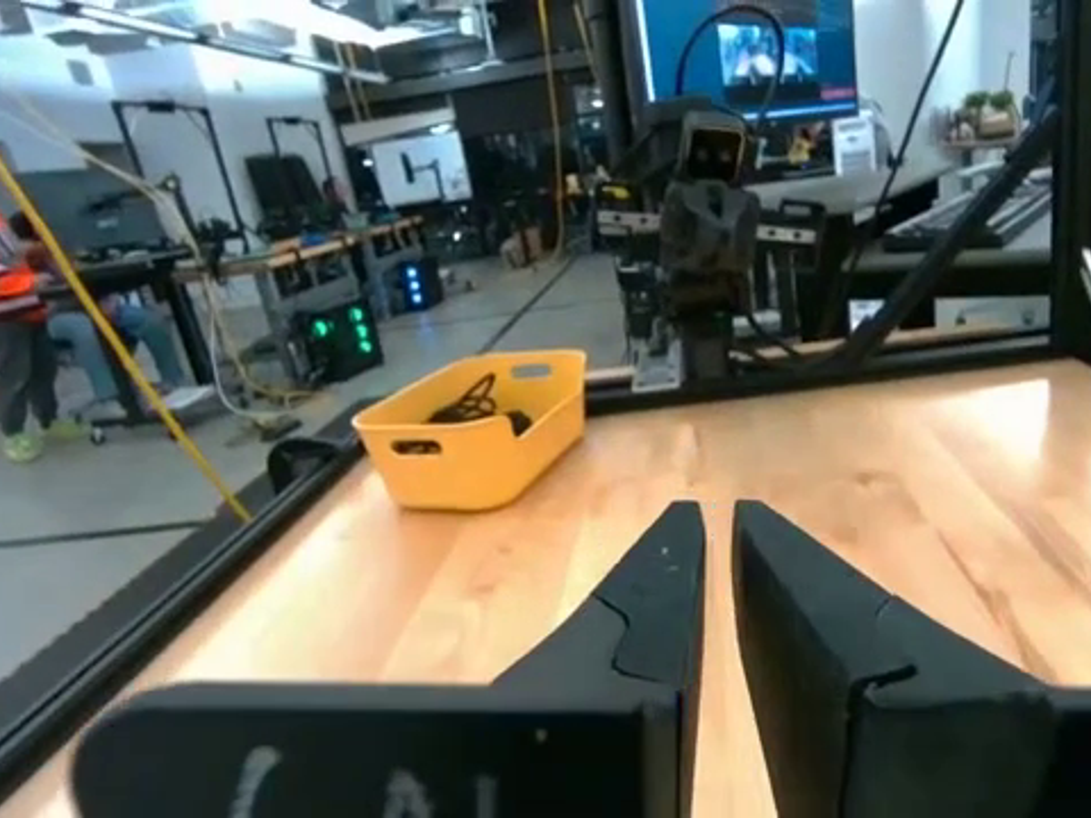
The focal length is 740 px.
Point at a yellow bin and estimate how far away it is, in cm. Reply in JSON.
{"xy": [453, 466], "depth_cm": 55.9}
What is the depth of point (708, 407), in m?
0.725
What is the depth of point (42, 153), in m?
4.246
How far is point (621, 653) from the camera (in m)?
0.063
